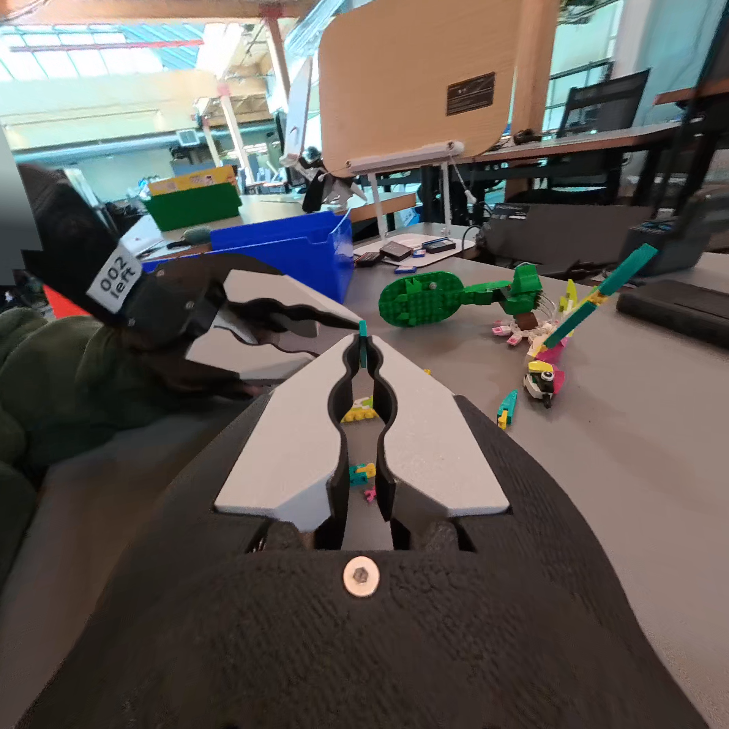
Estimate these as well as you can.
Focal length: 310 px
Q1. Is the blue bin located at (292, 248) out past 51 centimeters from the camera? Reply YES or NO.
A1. NO.

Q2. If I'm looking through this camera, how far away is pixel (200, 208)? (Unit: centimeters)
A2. 101.3 centimeters.

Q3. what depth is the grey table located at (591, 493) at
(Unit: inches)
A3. 6.8 inches.

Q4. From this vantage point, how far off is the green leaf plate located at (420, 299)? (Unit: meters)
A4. 0.332 meters.

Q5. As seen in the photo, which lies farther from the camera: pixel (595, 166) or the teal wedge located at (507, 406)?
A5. Pixel (595, 166).

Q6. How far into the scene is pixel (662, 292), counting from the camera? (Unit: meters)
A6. 0.295 meters.

